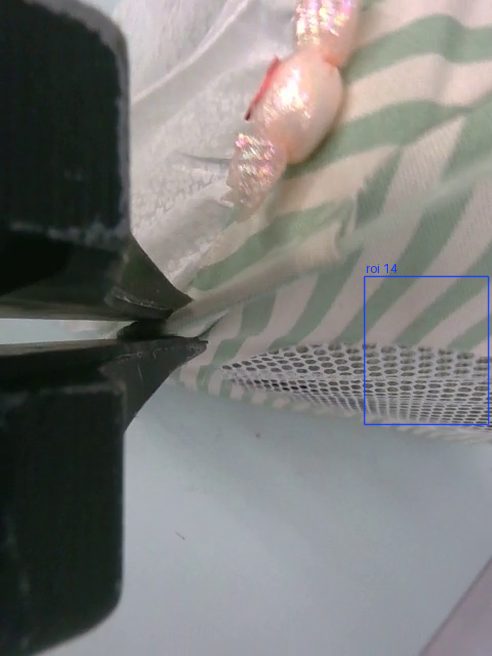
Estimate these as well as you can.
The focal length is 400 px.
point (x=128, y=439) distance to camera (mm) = 329
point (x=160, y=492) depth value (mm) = 330
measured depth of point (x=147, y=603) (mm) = 321
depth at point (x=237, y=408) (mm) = 346
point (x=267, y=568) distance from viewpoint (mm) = 339
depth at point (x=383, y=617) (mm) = 353
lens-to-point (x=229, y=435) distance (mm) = 343
